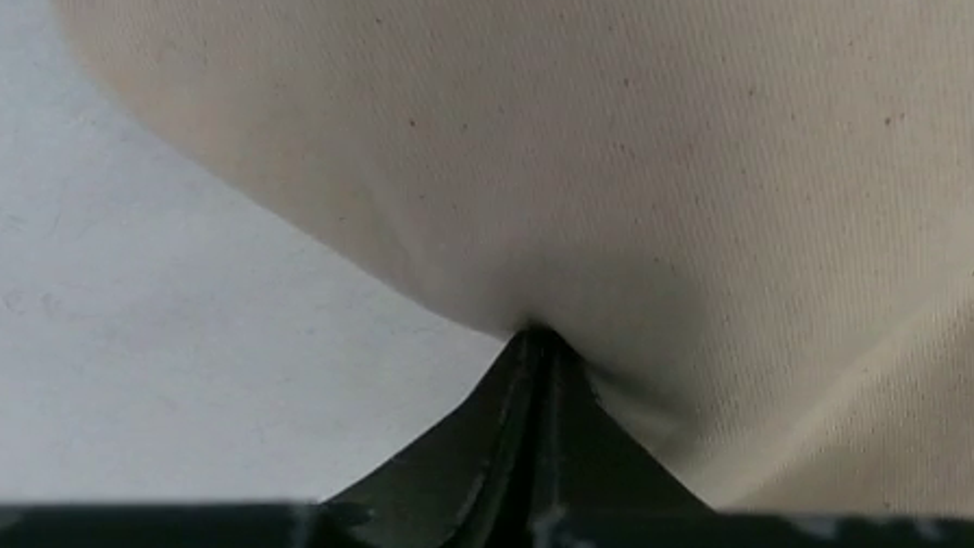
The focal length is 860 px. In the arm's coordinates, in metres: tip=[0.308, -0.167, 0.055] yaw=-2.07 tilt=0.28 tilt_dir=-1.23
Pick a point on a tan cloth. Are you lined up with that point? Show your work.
Tan cloth: pixel (812, 64)
Spot straight below the gripper: (537, 290)
Gap right in the picture ≈ 0.048 m
Gap up in the picture ≈ 0.042 m
Picture right, in the arm's axes = (cos(yaw), sin(yaw)) = (cos(-2.07), sin(-2.07)) = (-0.479, -0.878)
Picture up, in the arm's axes = (-sin(yaw), cos(yaw)) = (0.878, -0.479)
Move = gap right × picture right + gap up × picture up = 0.048 × (-0.479, -0.878) + 0.042 × (0.878, -0.479) = (0.014, -0.062) m
New position = tip + move = (0.308, -0.167) + (0.014, -0.062) = (0.322, -0.229) m
Length of the move = √(0.014² + (-0.062)²) = 0.064 m
Lined up (within 0.02 m)? 0.064 ≥ 0.02, so no
